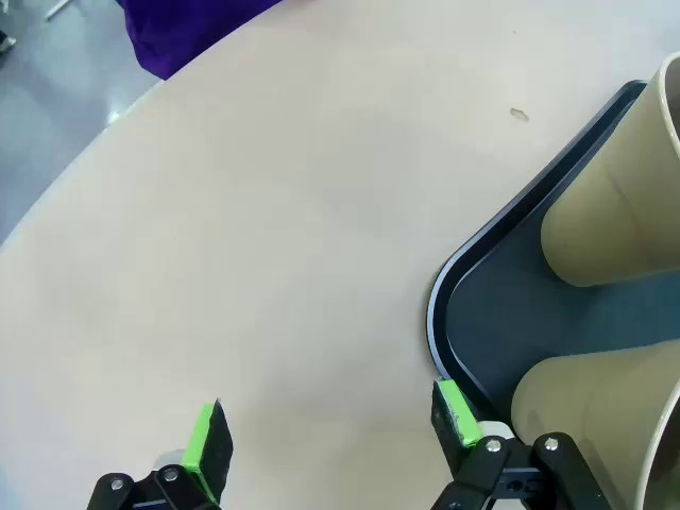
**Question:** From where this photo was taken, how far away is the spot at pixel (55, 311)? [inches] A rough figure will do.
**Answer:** I'd say 10 in.

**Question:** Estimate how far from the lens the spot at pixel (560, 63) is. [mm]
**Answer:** Roughly 264 mm from the viewpoint.

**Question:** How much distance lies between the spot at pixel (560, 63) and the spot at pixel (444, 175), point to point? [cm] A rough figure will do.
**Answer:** Roughly 17 cm in a straight line.

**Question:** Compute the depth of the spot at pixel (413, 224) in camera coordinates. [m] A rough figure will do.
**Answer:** 0.24 m.

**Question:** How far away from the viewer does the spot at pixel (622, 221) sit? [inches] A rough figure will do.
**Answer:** It's about 6 in away.

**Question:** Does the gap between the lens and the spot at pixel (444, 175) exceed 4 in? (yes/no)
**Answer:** yes

